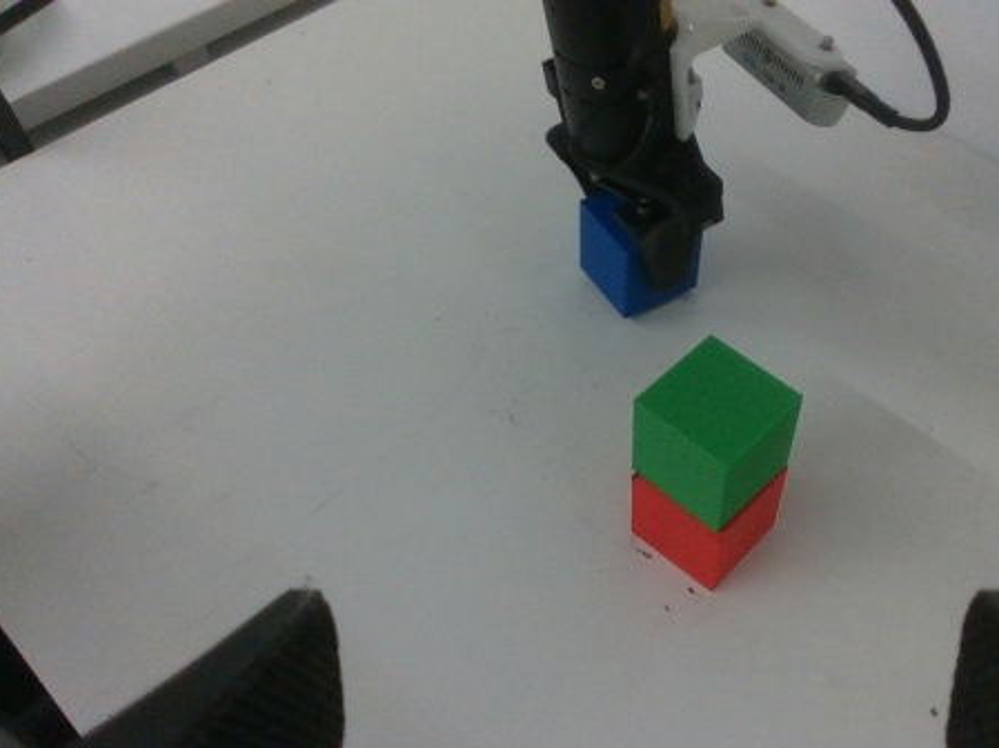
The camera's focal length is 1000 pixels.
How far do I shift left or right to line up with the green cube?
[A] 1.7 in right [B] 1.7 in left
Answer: [A] 1.7 in right
